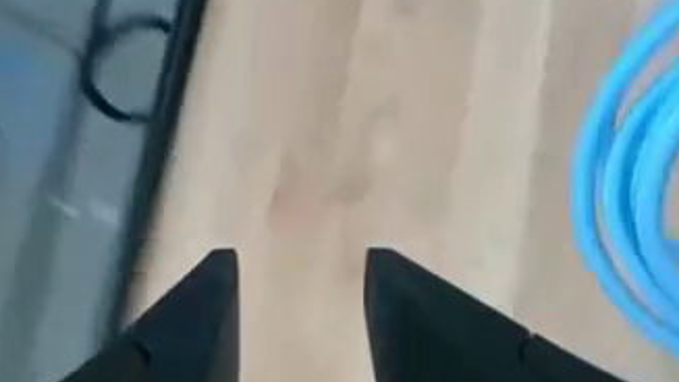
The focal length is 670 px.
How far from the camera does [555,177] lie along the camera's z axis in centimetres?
44.0

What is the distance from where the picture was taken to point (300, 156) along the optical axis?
52.6cm

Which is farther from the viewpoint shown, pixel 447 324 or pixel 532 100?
pixel 532 100

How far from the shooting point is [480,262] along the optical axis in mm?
450

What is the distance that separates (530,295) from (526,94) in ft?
0.424

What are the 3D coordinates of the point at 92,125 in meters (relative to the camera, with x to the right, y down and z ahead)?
(-0.245, -0.065, 0.637)

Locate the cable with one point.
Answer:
(646,189)

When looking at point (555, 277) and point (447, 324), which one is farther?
point (555, 277)

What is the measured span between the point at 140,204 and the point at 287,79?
0.170 meters

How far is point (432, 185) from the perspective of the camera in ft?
1.554

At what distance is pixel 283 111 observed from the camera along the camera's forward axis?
541mm

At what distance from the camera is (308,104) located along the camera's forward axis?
53.2 centimetres

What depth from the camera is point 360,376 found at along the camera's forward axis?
469 millimetres

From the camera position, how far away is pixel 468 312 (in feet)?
0.281

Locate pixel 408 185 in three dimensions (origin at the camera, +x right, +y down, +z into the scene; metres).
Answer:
(0.045, -0.004, 0.481)

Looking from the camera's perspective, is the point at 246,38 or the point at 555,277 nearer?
the point at 555,277

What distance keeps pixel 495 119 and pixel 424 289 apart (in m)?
0.388

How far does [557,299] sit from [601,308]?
0.077ft
